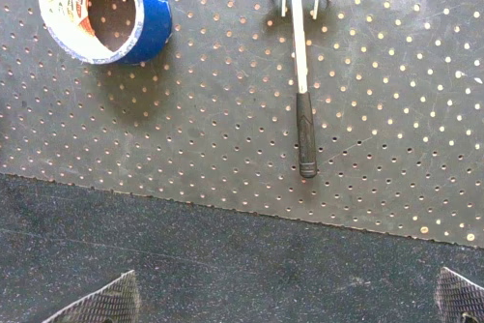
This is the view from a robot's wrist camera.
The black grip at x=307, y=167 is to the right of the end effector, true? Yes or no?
Yes
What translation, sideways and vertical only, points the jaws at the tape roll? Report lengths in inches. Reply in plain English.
Needs 6.8 in to the left and 2.1 in up to point at the tape roll.
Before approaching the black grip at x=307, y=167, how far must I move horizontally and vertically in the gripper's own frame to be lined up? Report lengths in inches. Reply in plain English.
The sideways and vertical offset from the gripper's axis to the black grip at x=307, y=167 is 0.6 in to the right and 2.8 in down.
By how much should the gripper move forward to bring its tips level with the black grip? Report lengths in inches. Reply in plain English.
About 8.6 in.
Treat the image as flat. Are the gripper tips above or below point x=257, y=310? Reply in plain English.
The gripper tips appear above point x=257, y=310 in the image.
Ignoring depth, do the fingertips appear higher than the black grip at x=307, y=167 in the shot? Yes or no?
No.
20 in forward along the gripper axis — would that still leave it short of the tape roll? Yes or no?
No
